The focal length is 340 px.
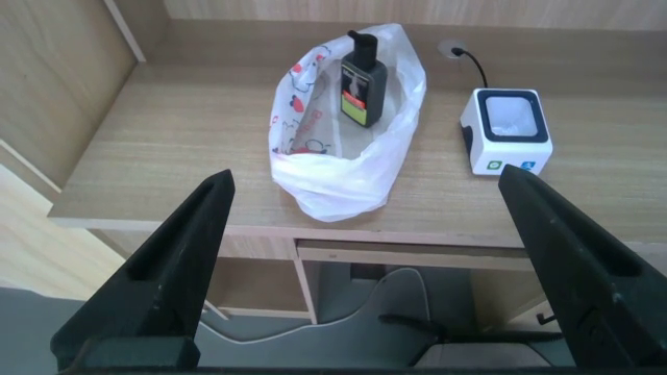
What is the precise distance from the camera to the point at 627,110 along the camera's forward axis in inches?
22.41

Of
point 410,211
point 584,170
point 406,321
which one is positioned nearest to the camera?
point 410,211

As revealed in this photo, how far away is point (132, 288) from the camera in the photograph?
0.255 feet

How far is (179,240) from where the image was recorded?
0.094 m

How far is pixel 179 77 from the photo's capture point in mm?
610

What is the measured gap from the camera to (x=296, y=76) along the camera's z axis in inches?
21.30

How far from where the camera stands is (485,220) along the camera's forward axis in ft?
1.493

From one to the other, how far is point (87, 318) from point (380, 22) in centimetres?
74.4

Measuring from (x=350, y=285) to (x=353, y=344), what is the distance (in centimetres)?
17.7

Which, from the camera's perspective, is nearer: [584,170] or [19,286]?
[584,170]

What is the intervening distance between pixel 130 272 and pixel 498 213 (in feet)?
1.524

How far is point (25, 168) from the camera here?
0.464m

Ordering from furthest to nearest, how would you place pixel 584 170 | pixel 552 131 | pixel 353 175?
pixel 552 131
pixel 584 170
pixel 353 175

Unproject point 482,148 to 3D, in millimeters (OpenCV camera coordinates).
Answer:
(199, -62, 461)

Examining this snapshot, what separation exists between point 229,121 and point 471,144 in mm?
368

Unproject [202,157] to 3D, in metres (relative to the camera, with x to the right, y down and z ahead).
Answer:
(-0.189, -0.055, 0.510)

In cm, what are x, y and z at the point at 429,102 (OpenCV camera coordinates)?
(16.3, -15.4, 57.8)

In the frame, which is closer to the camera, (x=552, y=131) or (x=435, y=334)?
(x=552, y=131)

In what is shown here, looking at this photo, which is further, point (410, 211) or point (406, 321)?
point (406, 321)

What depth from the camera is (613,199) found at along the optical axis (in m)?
0.475

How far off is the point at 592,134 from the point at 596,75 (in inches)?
6.28

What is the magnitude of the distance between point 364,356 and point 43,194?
867mm

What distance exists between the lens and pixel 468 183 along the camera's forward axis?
19.20 inches
